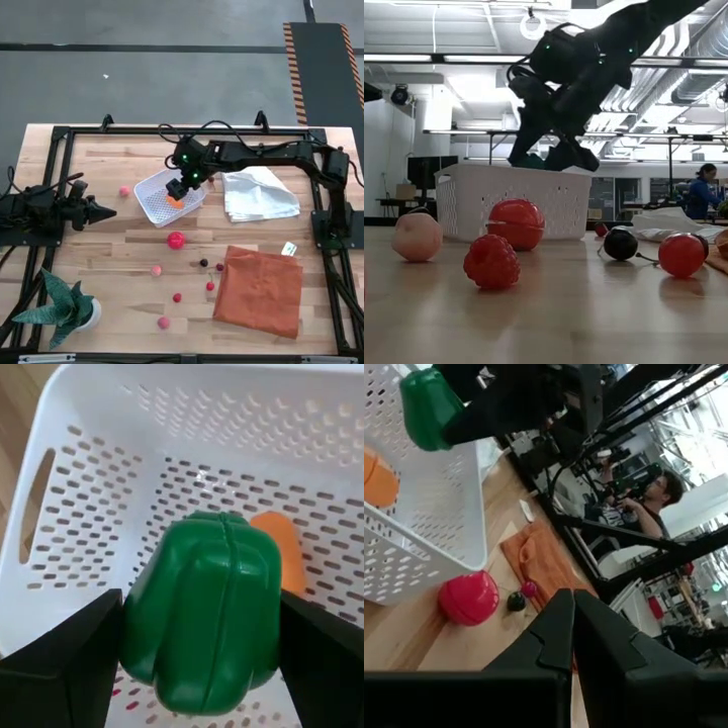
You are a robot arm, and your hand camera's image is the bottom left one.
<question>Estimate the distance between the fingertips and the green pepper at [205, 610]. (in meters)</question>
<answer>~0.028 meters.</answer>
